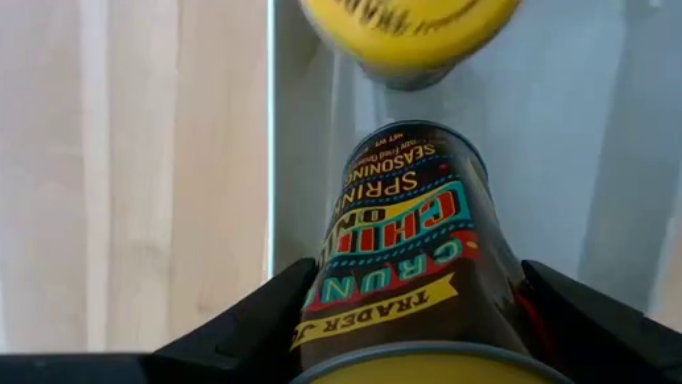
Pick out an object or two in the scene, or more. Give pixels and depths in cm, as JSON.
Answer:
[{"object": "yellow-lidded jar", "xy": [395, 255], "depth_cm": 7.7}]

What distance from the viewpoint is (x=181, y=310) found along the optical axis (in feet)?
0.751

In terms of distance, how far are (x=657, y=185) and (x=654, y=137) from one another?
0.074 feet

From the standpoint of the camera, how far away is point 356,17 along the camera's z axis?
8.3 cm

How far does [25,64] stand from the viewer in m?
0.211

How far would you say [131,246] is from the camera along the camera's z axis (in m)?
0.224

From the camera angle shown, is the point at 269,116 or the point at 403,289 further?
the point at 269,116

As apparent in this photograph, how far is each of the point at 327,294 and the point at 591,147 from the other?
165 mm

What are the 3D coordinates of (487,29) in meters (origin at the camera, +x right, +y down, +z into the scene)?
(0.028, -0.031, 0.081)

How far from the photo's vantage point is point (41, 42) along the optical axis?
20.8 cm

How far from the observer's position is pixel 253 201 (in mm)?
212

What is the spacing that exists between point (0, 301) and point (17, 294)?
0.037 ft

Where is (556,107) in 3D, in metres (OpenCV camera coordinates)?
(0.095, -0.037, 0.184)

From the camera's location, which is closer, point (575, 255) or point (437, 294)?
point (437, 294)

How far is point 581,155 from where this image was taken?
187mm

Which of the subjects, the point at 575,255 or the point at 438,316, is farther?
the point at 575,255

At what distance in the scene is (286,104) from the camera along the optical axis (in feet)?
0.649

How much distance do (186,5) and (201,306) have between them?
147 mm
